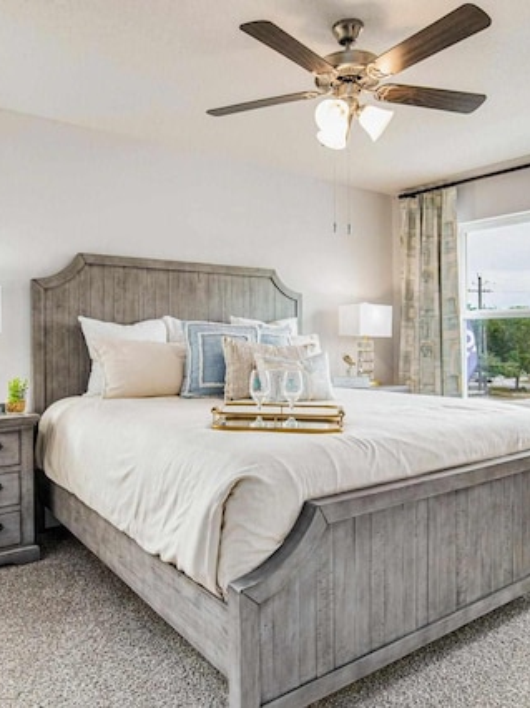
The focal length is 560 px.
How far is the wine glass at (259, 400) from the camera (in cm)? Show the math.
Edges: (255, 366), (262, 424)
Actual size ≈ 23.5 cm
Size in the image = √((262 - 255)² + (424 - 366)²) = 58 px
Depth = focal length · actual size / size in the image = 560 · 23.5 / 58 = 226.9 cm
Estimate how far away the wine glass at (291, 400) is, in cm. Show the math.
Edges: (292, 368), (292, 427)
Actual size ≈ 23.0 cm
Size in the image = 427 - 368 = 59 px
Depth = focal length · actual size / size in the image = 560 · 23.0 / 59 = 218.3 cm
